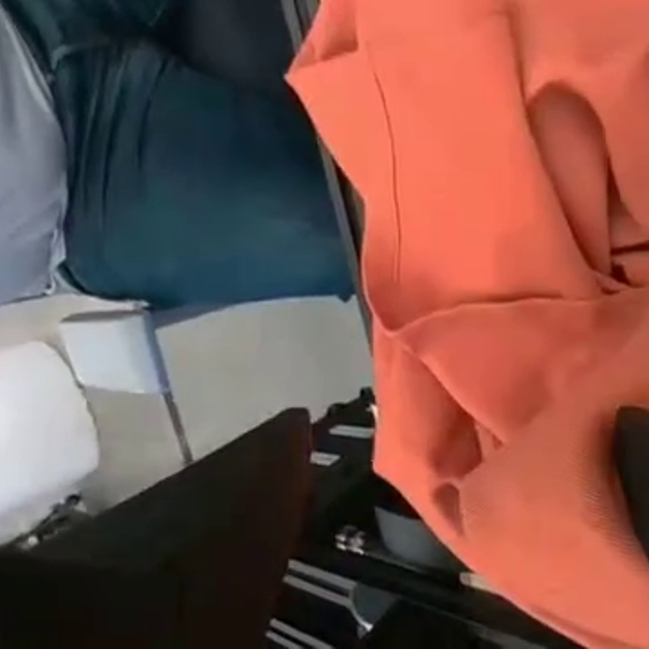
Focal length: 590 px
For alignment with the cloth near x=545, y=127, how much vertical motion in the tool frame does the gripper need? Give it in centimetres. A rough figure will do. Leave out the unit. Use signs: + is down.
-5
Is the cloth near x=545, y=127 located on the left relative to the gripper in this image? Yes or no?
no
How far forward is the cloth near x=545, y=127, measured from the fingertips along where the gripper points? Give it in centimetres. A rough figure will do. Leave out the unit.
6
